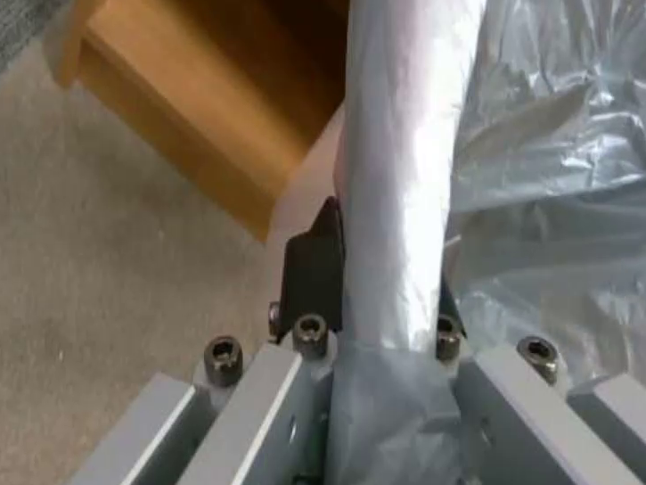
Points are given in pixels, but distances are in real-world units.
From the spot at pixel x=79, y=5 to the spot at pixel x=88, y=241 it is 5.8 inches.
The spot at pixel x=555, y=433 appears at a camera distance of 2.8 inches.
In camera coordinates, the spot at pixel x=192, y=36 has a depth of 16.8 inches.
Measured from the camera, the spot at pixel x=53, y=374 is 12.8 inches away.
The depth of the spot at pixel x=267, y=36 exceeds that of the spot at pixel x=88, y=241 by 5.3 inches.
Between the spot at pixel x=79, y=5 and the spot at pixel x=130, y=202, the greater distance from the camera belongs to the spot at pixel x=130, y=202.
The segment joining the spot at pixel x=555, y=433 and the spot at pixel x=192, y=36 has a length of 17.0 inches.
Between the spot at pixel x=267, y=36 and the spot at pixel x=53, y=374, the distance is 13.4 inches.
